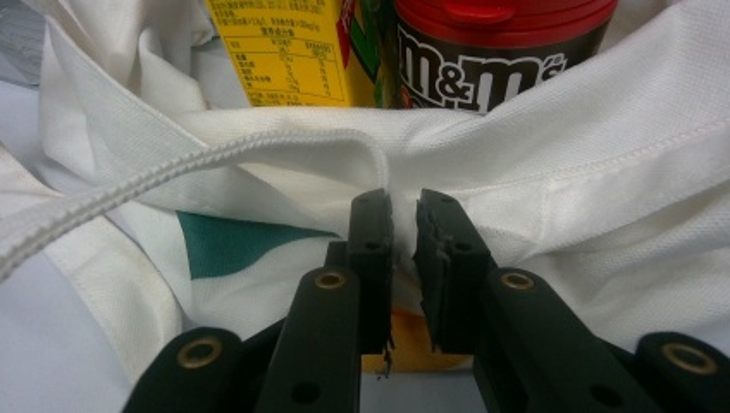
* **camera range to the candy tub at (x=501, y=59):** 10.1 cm
* **measured distance the yellow drink box at (x=284, y=52) to the candy tub at (x=501, y=59):** 6.2 cm
* **farther of point (x=166, y=57) and the yellow drink box at (x=284, y=52):** point (x=166, y=57)
* **closer to viewer point (x=386, y=209) vs point (x=462, y=93):** point (x=386, y=209)
* **point (x=703, y=283) camera depth:** 8.2 cm
* **far object point (x=674, y=90) vs point (x=264, y=238):** point (x=264, y=238)
* **point (x=458, y=164) range from camera:** 9.4 cm
